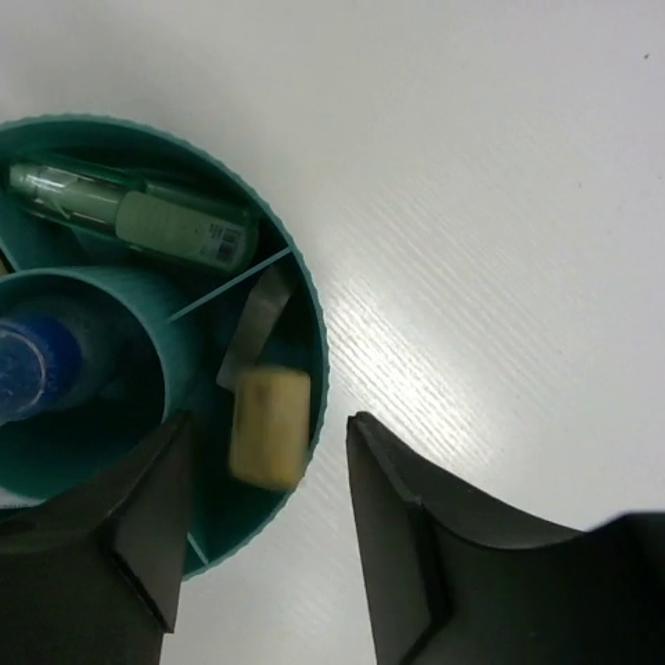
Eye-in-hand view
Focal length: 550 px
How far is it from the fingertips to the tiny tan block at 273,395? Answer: Approx. 0.7 centimetres
